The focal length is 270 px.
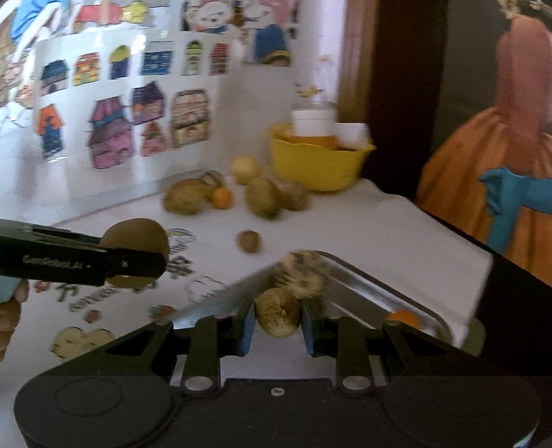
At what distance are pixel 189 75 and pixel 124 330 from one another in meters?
0.401

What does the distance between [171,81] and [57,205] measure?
27.7cm

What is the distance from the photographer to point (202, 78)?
1.361 ft

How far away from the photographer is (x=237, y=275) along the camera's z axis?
0.302m

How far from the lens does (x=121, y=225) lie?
19.2cm

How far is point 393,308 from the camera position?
0.258 m

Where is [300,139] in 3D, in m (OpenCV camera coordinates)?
(0.045, -0.156, 0.483)

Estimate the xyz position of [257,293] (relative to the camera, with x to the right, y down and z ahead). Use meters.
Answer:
(-0.019, 0.073, 0.275)

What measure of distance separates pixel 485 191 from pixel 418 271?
0.433m

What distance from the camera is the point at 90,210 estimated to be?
0.382 metres

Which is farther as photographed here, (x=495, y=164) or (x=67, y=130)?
(x=495, y=164)

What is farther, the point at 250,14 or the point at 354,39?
the point at 354,39

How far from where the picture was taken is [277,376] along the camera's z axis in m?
0.195

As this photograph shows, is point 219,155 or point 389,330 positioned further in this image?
point 219,155

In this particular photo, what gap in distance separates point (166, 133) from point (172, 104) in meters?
0.051

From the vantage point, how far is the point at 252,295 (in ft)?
0.886

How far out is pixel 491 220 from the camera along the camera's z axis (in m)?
0.543

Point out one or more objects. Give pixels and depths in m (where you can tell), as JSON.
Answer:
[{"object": "kiwi", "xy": [136, 238], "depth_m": 0.186}, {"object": "metal tray", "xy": [365, 277], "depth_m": 0.289}, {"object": "small orange", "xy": [401, 317]}, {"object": "yellow bowl", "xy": [315, 162], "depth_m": 0.448}, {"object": "small round brownish fruit", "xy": [277, 310], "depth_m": 0.124}, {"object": "speckled pale fruit", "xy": [302, 274], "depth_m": 0.252}]
